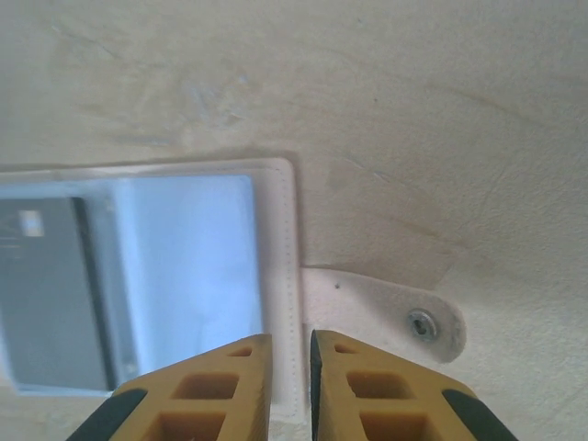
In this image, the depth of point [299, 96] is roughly 0.123 metres.
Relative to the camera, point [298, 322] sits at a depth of 0.139 metres.
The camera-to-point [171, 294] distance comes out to 0.149 metres.
